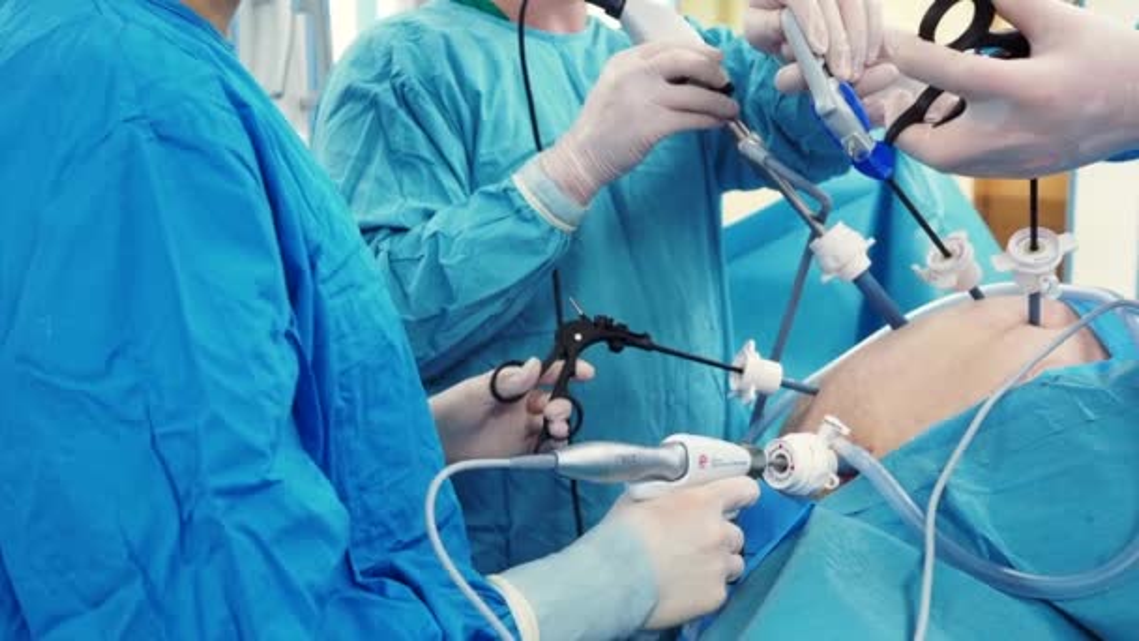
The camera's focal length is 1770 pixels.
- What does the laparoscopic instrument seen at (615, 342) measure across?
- Roughly 0.1 m
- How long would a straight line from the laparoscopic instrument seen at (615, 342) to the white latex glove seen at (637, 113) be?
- Roughly 0.2 m
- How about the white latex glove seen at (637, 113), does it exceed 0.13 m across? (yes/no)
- No
